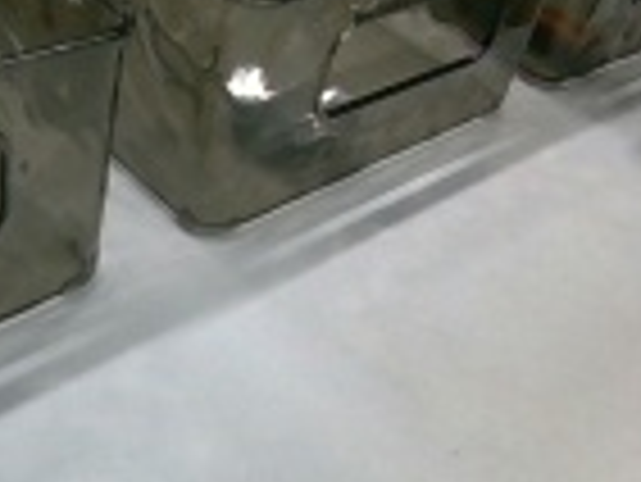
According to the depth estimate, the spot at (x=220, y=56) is 0.243m from the camera.
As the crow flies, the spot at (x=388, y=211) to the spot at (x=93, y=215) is 0.105m.
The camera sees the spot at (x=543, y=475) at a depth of 0.245m.
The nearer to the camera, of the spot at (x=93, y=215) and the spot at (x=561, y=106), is the spot at (x=93, y=215).
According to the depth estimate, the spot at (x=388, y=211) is 0.312m from the camera.
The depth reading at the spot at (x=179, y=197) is 0.281m.
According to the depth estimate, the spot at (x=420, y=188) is 0.325m from the camera.
